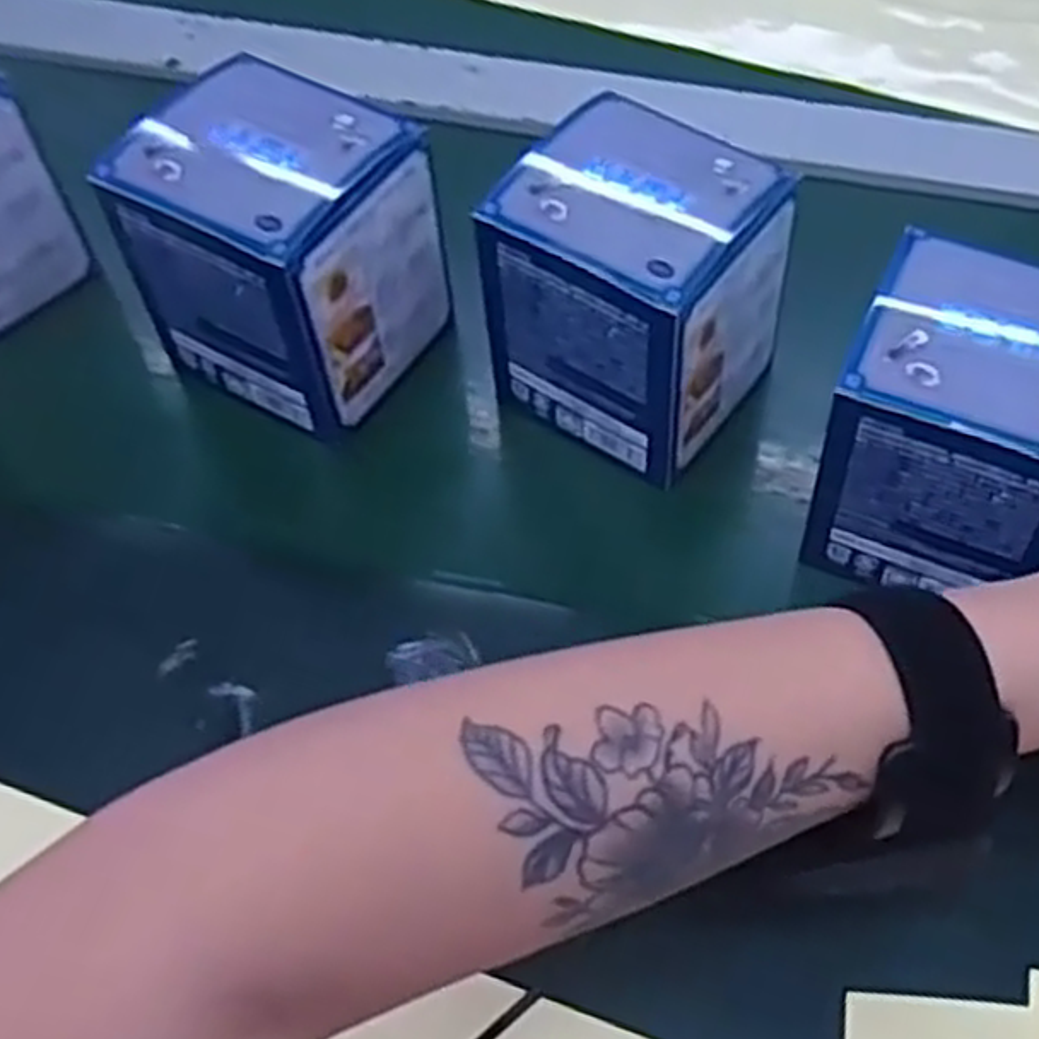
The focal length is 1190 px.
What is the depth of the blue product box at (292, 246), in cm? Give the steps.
Edge pixels: (270, 63), (270, 417)
Actual size ≈ 13.0 cm
Size in the image = 417 - 63 = 354 px
Distance = focal length * actual size / size in the image = 1190 * 13.0 / 354 = 43.7 cm
